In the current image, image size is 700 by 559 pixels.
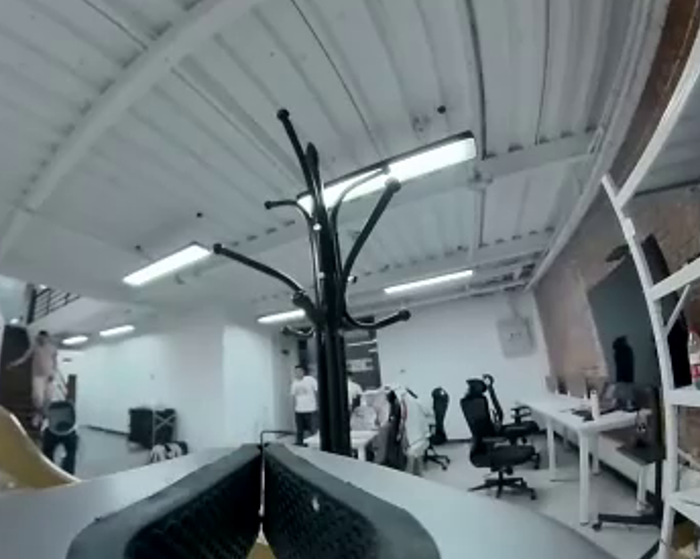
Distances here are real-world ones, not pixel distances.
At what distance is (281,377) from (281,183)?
11.765 feet

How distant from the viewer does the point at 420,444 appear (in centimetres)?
277.8

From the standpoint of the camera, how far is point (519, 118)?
2184 millimetres

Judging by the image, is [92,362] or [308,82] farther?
[92,362]

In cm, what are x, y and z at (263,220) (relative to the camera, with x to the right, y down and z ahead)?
(-85.6, -61.4, 301.1)

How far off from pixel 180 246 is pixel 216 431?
2.822m

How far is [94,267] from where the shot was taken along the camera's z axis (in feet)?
10.023

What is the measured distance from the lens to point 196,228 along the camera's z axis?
2.895 meters

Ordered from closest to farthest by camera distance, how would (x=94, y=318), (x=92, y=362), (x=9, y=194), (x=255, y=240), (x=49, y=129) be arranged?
(x=49, y=129) < (x=9, y=194) < (x=255, y=240) < (x=94, y=318) < (x=92, y=362)

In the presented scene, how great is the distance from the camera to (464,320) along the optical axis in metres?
5.502

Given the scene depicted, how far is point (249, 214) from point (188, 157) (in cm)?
94.7

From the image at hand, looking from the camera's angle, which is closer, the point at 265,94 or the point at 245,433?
the point at 265,94

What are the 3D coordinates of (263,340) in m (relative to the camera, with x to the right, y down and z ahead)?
(-1.445, 1.051, 5.015)

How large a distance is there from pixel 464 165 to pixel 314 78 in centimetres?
154.1

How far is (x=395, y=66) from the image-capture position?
1.657 metres

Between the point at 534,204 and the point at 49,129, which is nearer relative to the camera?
the point at 49,129

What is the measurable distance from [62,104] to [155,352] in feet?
14.056

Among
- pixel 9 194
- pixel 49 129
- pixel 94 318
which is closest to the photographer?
pixel 49 129

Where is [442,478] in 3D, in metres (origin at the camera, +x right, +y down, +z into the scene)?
(1.277, 2.424, 3.501)

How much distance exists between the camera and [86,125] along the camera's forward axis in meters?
1.266

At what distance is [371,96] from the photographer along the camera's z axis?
1.844 meters

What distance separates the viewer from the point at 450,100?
6.417ft

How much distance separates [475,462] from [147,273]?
12.392 ft
